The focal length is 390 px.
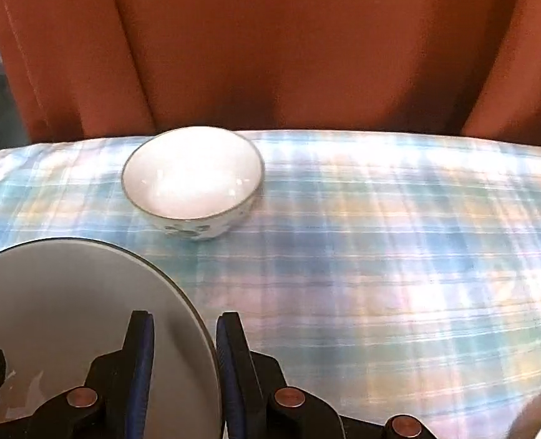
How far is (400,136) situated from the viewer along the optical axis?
47.2cm

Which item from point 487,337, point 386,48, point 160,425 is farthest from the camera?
point 386,48

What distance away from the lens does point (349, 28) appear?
1.253 ft

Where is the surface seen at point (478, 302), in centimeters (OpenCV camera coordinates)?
(21.0, 7.7, 33.4)

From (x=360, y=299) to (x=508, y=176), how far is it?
317 mm

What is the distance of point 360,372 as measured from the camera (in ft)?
0.935

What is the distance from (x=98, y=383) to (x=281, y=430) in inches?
1.74

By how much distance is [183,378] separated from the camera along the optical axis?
0.109 m

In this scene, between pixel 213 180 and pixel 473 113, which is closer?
pixel 213 180

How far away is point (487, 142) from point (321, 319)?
370mm

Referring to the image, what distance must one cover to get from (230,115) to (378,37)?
0.207 meters

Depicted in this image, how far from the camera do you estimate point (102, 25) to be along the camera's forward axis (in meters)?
0.337

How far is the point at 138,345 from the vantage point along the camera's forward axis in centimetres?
9.2

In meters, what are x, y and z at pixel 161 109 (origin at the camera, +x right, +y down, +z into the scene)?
(-0.130, -0.137, 0.447)

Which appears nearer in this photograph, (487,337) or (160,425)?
(160,425)

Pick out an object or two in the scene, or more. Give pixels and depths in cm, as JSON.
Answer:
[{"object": "white ceramic bowl", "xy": [193, 182], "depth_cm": 38.3}, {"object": "round grey ceramic plate", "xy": [61, 318], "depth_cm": 12.6}, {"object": "blue plaid tablecloth", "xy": [404, 249], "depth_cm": 37.1}]

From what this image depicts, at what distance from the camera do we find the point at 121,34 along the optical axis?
0.348 m

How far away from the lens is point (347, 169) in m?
0.443
